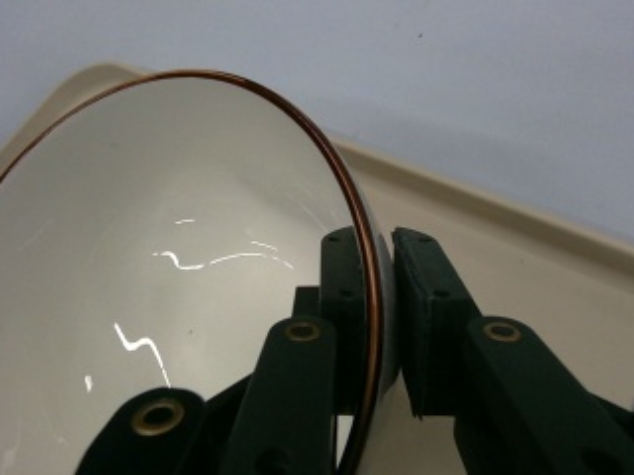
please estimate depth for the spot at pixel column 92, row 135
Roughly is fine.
4 in
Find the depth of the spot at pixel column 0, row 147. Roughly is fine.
11 in
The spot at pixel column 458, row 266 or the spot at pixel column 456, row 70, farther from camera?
the spot at pixel column 456, row 70
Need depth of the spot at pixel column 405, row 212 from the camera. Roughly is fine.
6 in
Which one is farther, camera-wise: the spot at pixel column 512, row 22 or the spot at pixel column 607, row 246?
the spot at pixel column 512, row 22
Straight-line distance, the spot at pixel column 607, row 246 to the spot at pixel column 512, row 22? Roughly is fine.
4 in
